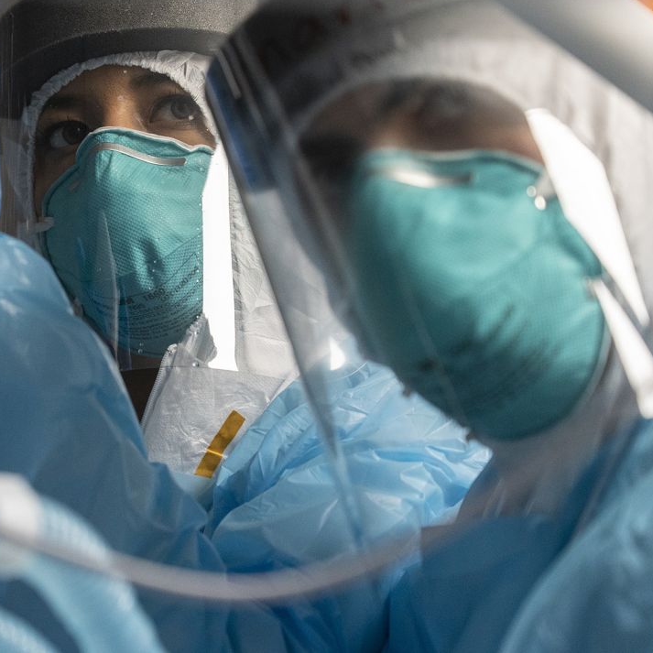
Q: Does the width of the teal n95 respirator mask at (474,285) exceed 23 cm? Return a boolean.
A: false
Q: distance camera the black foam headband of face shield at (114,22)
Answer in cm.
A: 105.9 cm
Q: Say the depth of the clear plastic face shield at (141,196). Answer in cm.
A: 101.1 cm
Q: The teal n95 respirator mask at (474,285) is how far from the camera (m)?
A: 0.662 m
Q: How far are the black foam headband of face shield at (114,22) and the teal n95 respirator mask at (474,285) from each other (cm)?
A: 45.4 cm
